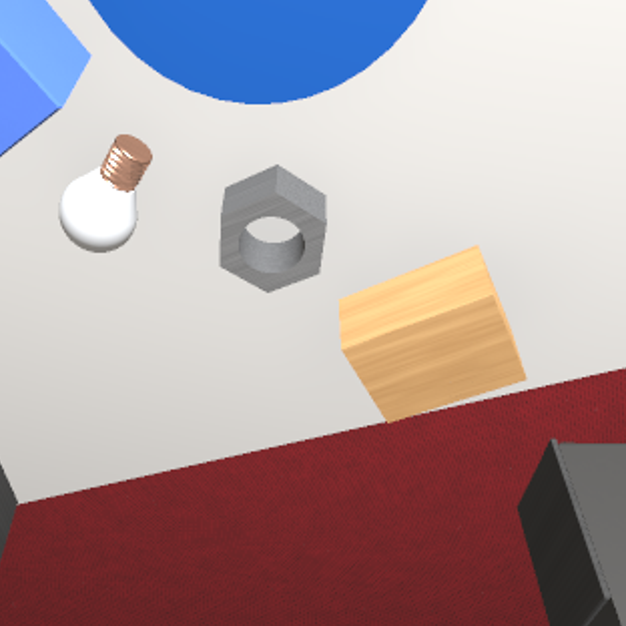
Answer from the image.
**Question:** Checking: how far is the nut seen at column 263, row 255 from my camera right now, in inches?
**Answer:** about 9.2 in

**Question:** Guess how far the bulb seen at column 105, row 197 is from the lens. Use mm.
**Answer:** about 205 mm

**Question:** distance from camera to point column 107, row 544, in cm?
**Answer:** about 191.2 cm

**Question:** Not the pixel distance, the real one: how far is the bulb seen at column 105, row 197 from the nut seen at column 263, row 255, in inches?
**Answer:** about 2.1 in

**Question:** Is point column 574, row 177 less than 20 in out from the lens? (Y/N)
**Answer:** Y

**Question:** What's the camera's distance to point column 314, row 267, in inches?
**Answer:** about 8.9 in

